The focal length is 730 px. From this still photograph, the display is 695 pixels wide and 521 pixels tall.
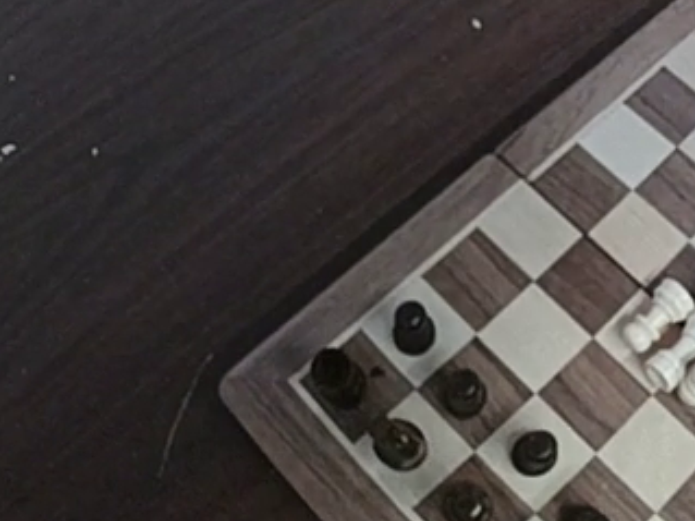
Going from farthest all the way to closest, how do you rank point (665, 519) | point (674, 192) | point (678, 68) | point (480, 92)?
point (480, 92) → point (678, 68) → point (674, 192) → point (665, 519)

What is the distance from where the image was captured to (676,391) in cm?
24.4

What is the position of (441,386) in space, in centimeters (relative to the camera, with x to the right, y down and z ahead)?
(3.3, 4.5, 25.9)

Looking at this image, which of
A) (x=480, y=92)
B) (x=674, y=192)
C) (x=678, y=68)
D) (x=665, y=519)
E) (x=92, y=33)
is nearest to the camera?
(x=665, y=519)

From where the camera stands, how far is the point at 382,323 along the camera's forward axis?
0.891 ft

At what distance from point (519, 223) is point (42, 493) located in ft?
0.755

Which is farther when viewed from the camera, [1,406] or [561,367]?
[1,406]

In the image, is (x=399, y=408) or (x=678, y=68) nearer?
(x=399, y=408)

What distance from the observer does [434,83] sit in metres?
0.337

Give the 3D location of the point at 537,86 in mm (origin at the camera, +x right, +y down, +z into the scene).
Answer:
(88, -82, 329)

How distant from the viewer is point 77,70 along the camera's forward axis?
1.226 ft

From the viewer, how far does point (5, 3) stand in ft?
1.331

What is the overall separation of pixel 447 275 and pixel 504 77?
0.116 m

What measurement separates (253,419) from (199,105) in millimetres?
163

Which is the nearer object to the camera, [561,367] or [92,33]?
[561,367]

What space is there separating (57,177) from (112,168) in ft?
0.101

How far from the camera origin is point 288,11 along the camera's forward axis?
36.7 centimetres

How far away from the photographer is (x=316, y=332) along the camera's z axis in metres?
0.274

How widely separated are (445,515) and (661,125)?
18.1 cm

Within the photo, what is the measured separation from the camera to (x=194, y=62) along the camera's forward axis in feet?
1.192

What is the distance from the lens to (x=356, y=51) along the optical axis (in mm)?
351

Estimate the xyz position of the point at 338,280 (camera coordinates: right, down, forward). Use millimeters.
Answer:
(-3, 7, 280)

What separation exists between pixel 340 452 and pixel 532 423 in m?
0.068
